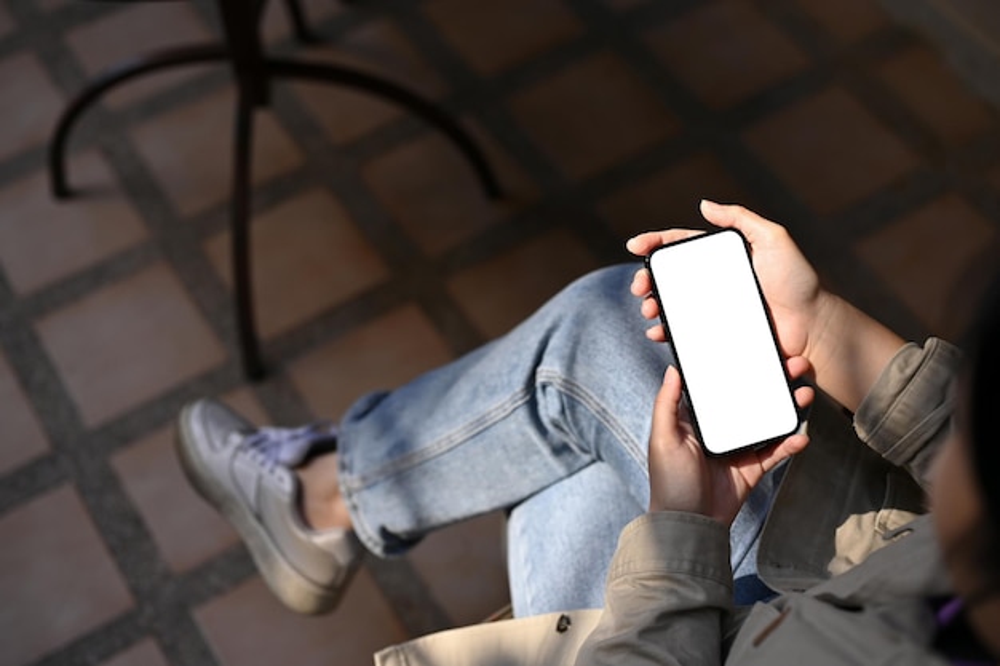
distance from camera to the smartphone located at (722, 342) (m) = 1.4
the blue jeans located at (527, 447) depth estimate (m) = 1.5
larger camera distance the jacket sleeve located at (911, 406) or the spot at (668, 27) = spot at (668, 27)
camera-to-spot at (43, 340) distance (m) = 1.9
